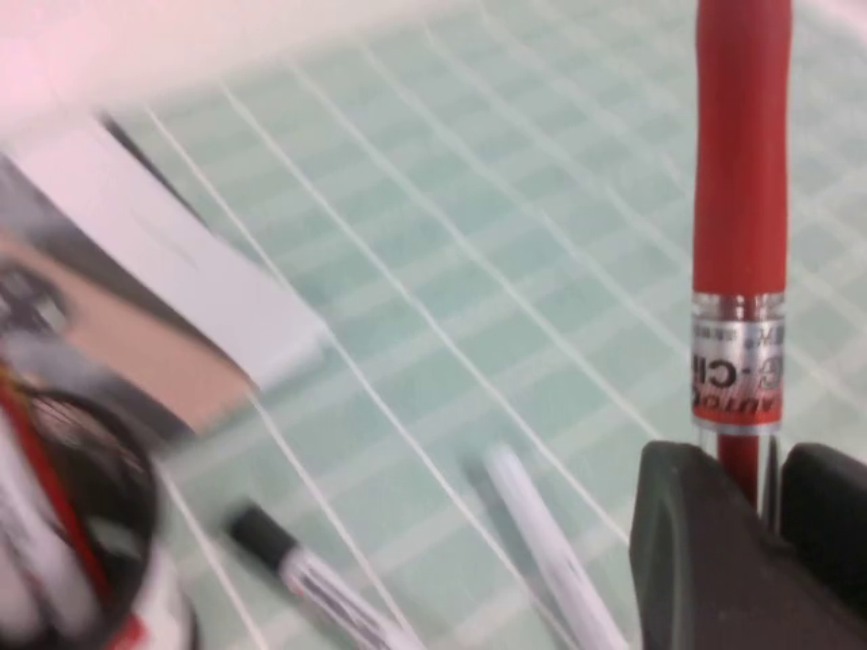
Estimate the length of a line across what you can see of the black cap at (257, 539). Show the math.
Physical span ≈ 1.4 cm
Opposite edges: (248, 551), (274, 522)
Span in pixels = √((274 - 248)² + (551 - 522)²) = 39 px
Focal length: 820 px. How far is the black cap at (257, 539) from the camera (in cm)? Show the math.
Depth = focal length × physical span / span in pixels = 820 × 1.4 / 39 = 29.4 cm
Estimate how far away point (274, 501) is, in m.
0.336
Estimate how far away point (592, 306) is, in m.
0.420
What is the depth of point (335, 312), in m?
0.403
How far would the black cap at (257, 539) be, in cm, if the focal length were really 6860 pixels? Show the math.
Depth = focal length × physical span / span in pixels = 6860 × 1.4 / 39 = 246.3 cm
